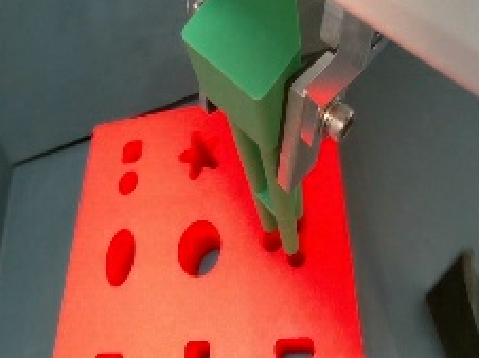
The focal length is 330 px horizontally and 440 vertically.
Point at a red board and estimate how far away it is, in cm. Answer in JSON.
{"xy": [145, 339], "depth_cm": 24.5}
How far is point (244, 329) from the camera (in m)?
0.232
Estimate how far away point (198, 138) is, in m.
0.304
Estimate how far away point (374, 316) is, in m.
0.262
